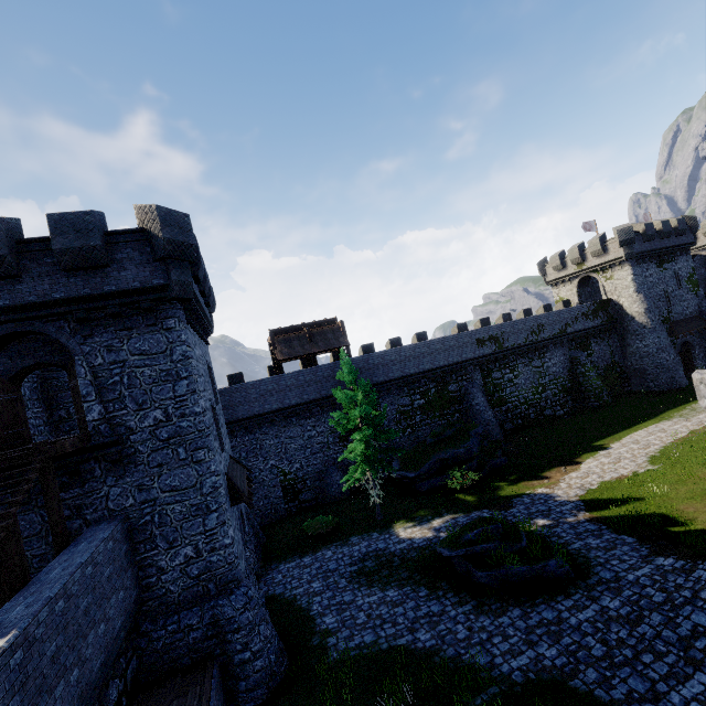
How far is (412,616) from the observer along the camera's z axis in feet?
44.0

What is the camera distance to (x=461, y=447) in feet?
84.2

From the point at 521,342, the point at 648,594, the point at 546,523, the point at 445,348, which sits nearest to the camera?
the point at 648,594

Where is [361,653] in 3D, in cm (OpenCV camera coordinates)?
(28, 1019, 1197)

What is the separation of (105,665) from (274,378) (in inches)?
754

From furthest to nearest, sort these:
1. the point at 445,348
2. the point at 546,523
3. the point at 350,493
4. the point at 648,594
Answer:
the point at 445,348, the point at 350,493, the point at 546,523, the point at 648,594

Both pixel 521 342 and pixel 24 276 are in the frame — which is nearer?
pixel 24 276

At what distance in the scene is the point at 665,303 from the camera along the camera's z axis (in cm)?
3725

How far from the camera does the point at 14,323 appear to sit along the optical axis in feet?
37.8

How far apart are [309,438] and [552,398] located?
24831 mm

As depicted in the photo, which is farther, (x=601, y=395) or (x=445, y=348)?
(x=601, y=395)

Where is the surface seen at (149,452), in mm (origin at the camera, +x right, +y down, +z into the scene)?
(-7157, 3511, 12414)

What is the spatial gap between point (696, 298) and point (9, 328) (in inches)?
2217

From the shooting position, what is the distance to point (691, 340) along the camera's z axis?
37812mm

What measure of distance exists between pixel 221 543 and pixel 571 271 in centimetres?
4546

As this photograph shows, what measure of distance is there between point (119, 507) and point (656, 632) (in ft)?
55.7

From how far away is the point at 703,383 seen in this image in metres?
15.5

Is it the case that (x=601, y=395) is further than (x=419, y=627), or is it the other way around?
(x=601, y=395)

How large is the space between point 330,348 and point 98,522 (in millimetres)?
19272

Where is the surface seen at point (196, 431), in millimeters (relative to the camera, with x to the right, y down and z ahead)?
(-5717, 2889, 12930)

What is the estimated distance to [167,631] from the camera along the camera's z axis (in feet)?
38.7

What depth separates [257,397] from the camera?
87.7 feet

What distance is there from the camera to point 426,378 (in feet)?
104
